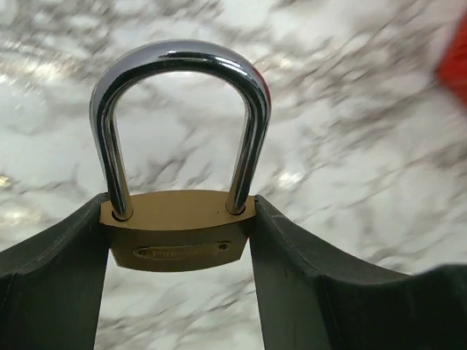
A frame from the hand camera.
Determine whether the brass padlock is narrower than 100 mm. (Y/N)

Y

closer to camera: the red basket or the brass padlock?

the brass padlock

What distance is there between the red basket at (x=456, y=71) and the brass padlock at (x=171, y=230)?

about 397 mm

